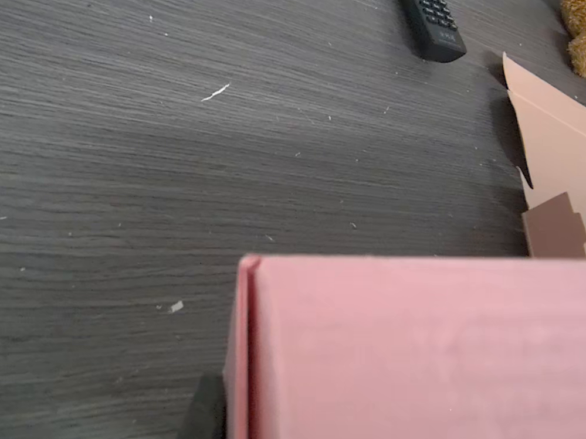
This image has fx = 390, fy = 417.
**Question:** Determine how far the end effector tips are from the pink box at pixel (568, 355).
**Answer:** Approximately 0.067 m.

